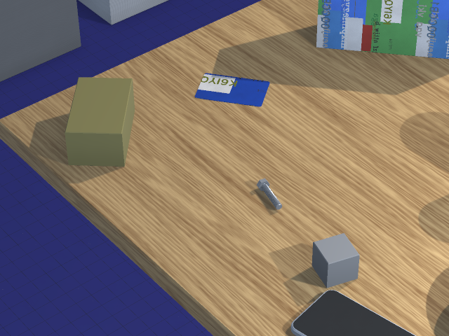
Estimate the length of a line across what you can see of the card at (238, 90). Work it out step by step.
Physical size ≈ 8.6 cm
Edge pixels: (199, 85), (265, 94)
Apparent size = sqrt((265 - 199)^2 + (94 - 85)^2) = 67 px
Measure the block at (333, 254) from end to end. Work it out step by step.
Physical size ≈ 5.0 cm
Edge pixels: (328, 237), (342, 282)
Apparent size = sqrt((342 - 328)^2 + (282 - 237)^2) = 47 px
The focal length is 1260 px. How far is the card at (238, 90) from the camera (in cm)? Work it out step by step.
Depth = focal length * physical size / apparent size = 1260 * 8.6 / 67 = 161.7 cm
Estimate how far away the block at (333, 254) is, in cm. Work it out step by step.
Depth = focal length * physical size / apparent size = 1260 * 5.0 / 47 = 134.0 cm
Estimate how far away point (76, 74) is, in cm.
322.3
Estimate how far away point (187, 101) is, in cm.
157.5
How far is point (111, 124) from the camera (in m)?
1.459
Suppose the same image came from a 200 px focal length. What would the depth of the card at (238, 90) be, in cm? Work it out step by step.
Depth = focal length * physical size / apparent size = 200 * 8.6 / 67 = 25.7 cm
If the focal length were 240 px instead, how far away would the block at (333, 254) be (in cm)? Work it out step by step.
Depth = focal length * physical size / apparent size = 240 * 5.0 / 47 = 25.5 cm
